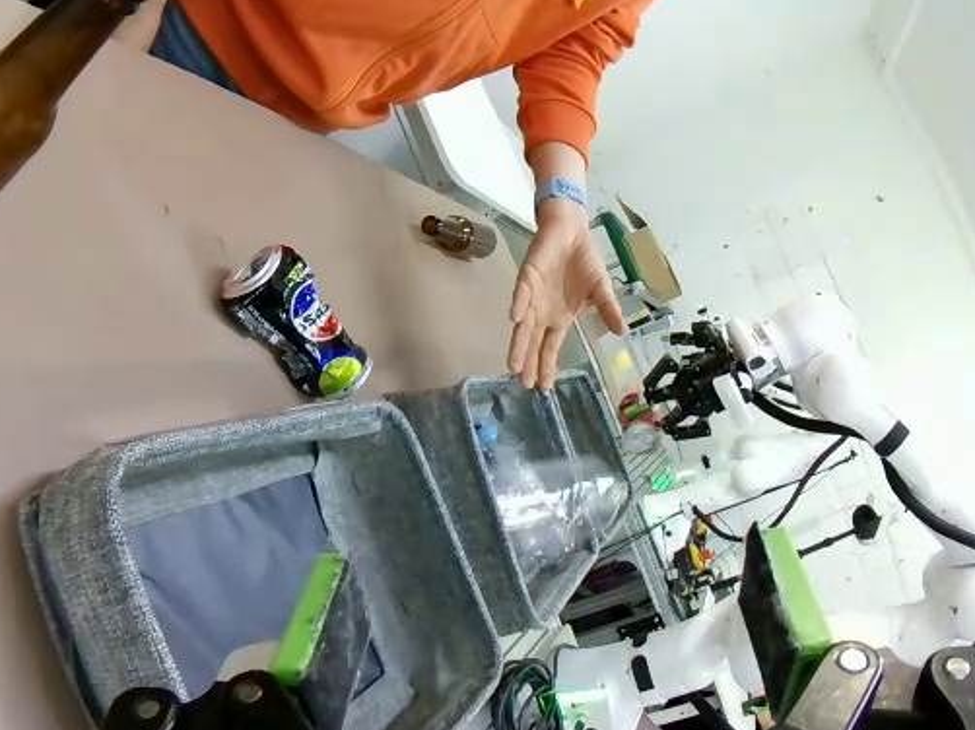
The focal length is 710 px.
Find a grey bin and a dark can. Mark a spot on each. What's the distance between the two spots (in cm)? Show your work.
Grey bin: pixel (360, 453), depth: about 52.8 cm
Dark can: pixel (272, 299), depth: about 51.1 cm
Offset across the image: about 13.1 cm
Depth offset = 52.8 - 51.1 = 1.7 cm
Distance = sqrt(offset across the image^2 + depth offset^2) = sqrt(13.1^2 + 1.7^2) = 13.2 cm
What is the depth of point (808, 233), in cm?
328.4
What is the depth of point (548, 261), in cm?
66.9
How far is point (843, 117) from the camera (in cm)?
319.6
